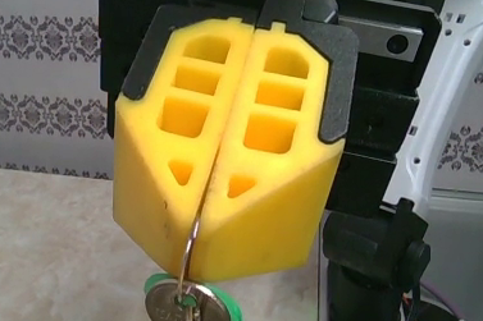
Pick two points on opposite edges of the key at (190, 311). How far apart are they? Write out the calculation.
Real size ≈ 1.9 cm
Opposite edges: (145, 305), (229, 317)
Size in the image = sqrt((229 - 145)^2 + (317 - 305)^2) = 85 px
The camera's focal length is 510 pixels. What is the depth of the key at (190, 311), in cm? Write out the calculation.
Depth = focal length * real size / size in the image = 510 * 1.9 / 85 = 11.4 cm
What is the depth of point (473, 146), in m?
0.714
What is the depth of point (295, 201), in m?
0.103
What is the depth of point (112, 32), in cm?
15.8
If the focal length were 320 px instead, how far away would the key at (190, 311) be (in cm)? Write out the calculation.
Depth = focal length * real size / size in the image = 320 * 1.9 / 85 = 7.2 cm
